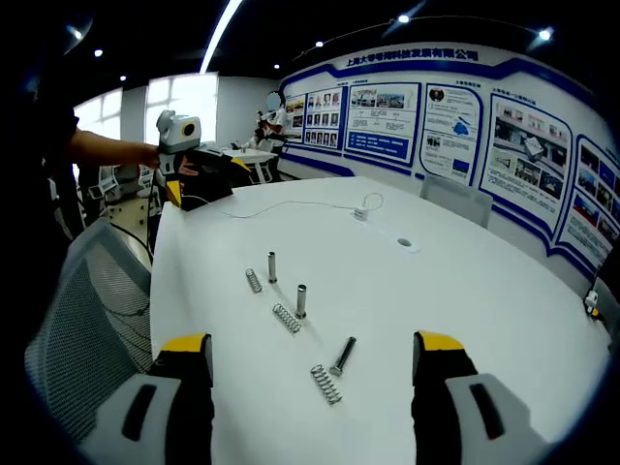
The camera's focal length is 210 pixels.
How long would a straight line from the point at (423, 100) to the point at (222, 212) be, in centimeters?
Approximately 234.5 centimeters.

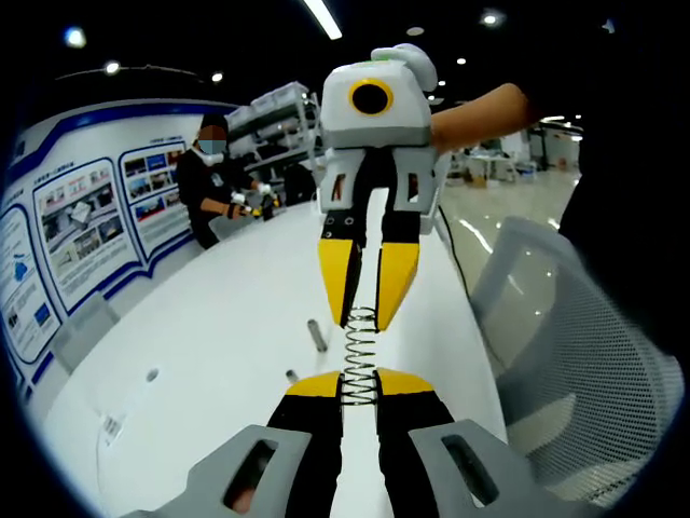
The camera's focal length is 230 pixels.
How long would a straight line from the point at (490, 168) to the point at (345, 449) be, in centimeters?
Approximately 509.6 centimeters.

